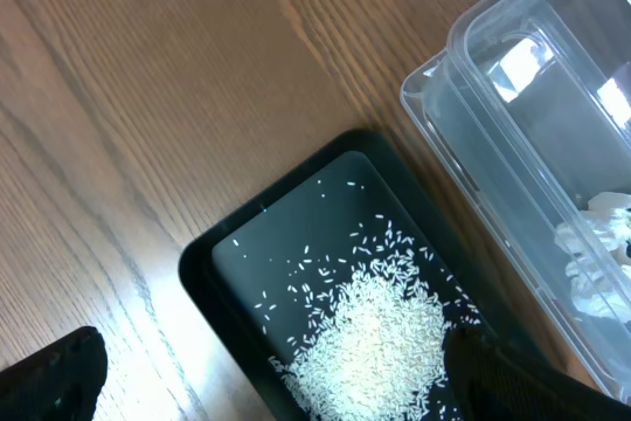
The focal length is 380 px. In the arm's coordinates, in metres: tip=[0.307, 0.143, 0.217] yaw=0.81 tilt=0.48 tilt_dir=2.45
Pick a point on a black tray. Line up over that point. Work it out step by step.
Black tray: pixel (241, 261)
Where the gripper would land: (279, 258)
Gap right in the picture: about -0.033 m
Gap up in the picture: about -0.003 m
Picture right, in the arm's axes = (cos(yaw), sin(yaw)) = (cos(0.81), sin(0.81)) = (0.689, 0.724)
Picture up, in the arm's axes = (-sin(yaw), cos(yaw)) = (-0.724, 0.689)
Move = gap right * picture right + gap up * picture up = -0.033 * (0.689, 0.724) + (-0.003) * (-0.724, 0.689) = (-0.021, -0.026) m
Target = tip + move = (0.307, 0.143) + (-0.021, -0.026) = (0.286, 0.117) m
Length of the move = sqrt((-0.021)^2 + (-0.026)^2) = 0.033 m
Lined up before the move (within 0.02 m)? 0.033 >= 0.02, so no
